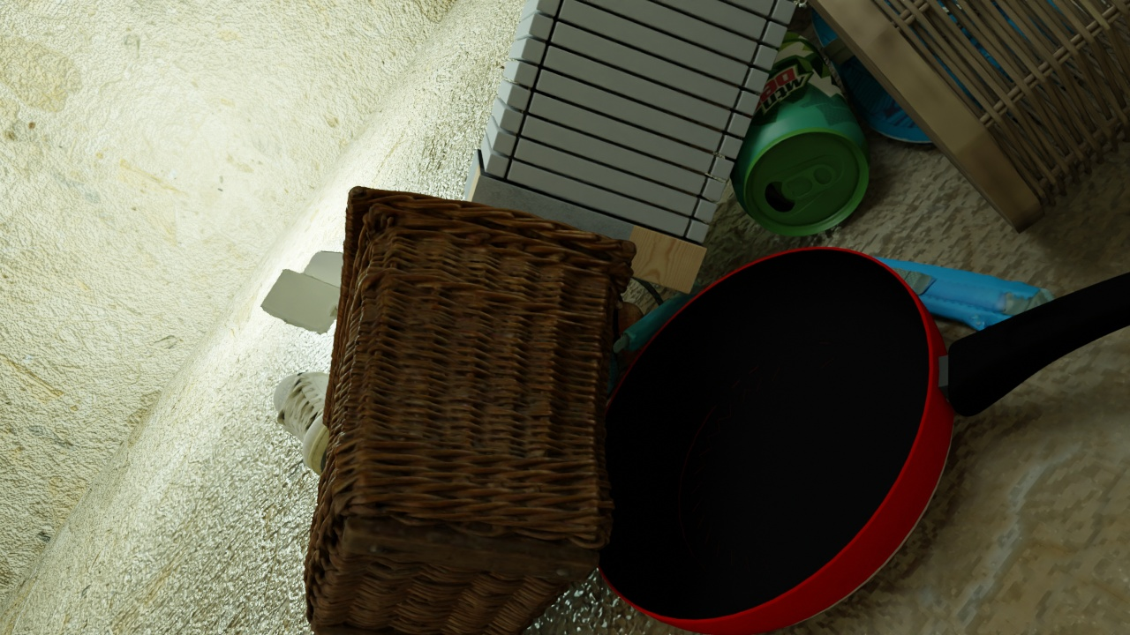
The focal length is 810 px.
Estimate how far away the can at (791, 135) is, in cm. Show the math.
Opposite edges: (799, 34), (799, 236)
Real size across the line of sight ≈ 13.3 cm
Apparent size = 236 - 34 = 202 px
Depth = focal length × real size / apparent size = 810 × 13.3 / 202 = 53.3 cm
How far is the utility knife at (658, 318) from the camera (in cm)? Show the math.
Opposite edges: (619, 353), (679, 293)
Real size across the line of sight ≈ 5.5 cm
Apparent size = √((679 - 619)² + (353 - 293)²) = 85 px
Depth = focal length × real size / apparent size = 810 × 5.5 / 85 = 52.4 cm
